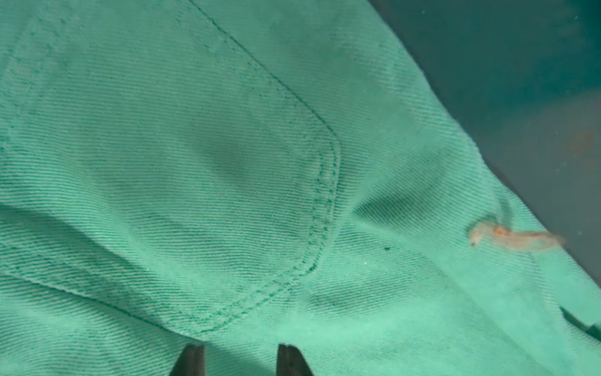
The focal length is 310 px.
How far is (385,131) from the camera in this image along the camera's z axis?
0.152 metres

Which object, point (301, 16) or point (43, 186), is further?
point (301, 16)

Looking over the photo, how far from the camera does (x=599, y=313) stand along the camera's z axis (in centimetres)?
22.3

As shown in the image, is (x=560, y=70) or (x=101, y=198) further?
(x=560, y=70)

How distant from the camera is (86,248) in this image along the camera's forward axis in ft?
0.368

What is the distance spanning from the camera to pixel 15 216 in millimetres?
98

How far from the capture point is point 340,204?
0.490 ft

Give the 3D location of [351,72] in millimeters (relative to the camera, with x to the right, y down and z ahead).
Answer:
(21, -48, 143)

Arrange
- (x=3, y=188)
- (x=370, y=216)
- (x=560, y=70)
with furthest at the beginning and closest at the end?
(x=560, y=70) → (x=370, y=216) → (x=3, y=188)

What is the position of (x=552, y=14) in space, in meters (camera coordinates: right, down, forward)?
(0.127, -0.084, 0.186)

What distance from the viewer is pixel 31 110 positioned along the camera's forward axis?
0.320 ft

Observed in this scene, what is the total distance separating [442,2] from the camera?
16.3cm

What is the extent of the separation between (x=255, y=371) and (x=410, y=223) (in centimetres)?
10.3

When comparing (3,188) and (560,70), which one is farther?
(560,70)

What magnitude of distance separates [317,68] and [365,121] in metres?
0.031

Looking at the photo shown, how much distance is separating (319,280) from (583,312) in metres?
0.176

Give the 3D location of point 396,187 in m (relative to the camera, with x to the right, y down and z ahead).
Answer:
(0.044, 0.000, 0.158)

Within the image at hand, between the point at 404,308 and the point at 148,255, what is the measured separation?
0.428ft

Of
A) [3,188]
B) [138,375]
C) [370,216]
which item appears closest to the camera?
[3,188]

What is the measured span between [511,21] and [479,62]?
0.083 ft

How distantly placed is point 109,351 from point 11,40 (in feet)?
0.387

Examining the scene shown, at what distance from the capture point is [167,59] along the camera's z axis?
11.5 cm

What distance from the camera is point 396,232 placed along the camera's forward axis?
6.26 inches
